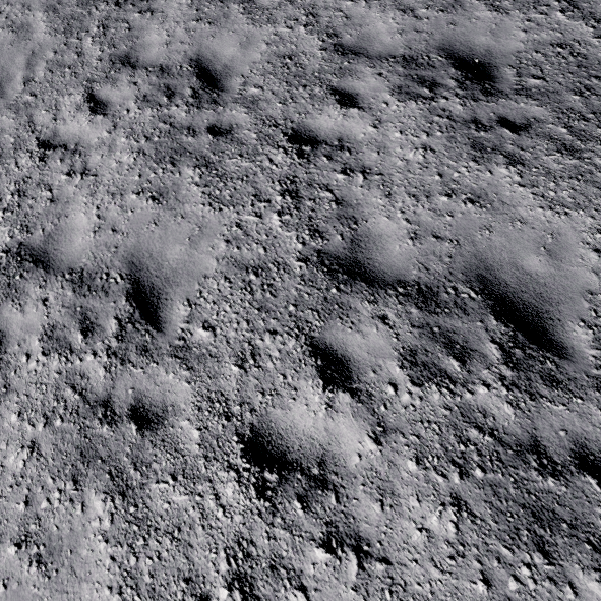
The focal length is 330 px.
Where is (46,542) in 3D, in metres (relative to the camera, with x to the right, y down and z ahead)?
(-2.37, 2.26, 2.97)

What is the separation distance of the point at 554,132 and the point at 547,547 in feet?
15.4

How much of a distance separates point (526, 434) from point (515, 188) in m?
2.84

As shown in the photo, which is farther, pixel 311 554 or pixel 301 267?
pixel 301 267

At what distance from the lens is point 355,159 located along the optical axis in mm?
4467

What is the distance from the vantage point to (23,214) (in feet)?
15.4

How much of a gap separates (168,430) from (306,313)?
6.10 ft

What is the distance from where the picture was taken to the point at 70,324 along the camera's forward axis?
3.87 metres

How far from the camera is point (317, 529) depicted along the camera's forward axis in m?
2.75

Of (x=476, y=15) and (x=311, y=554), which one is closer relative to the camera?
(x=311, y=554)

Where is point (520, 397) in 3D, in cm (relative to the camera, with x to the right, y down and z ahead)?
(202, 89, 302)

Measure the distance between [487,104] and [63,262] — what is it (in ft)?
20.4

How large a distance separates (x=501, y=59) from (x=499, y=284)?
3.95m

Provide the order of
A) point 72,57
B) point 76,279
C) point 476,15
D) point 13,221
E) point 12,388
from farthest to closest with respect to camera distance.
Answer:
point 72,57
point 476,15
point 13,221
point 76,279
point 12,388

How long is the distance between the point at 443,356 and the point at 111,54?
25.3 feet

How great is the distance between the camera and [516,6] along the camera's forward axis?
218 inches

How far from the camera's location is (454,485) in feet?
9.08

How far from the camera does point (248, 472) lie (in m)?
3.00

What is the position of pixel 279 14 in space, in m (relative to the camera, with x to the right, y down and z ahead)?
(-0.40, -5.29, 6.09)

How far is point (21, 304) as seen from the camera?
4065 millimetres

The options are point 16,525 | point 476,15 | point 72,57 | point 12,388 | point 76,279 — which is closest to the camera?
point 16,525

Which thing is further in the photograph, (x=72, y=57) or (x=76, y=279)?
(x=72, y=57)

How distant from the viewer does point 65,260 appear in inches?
168
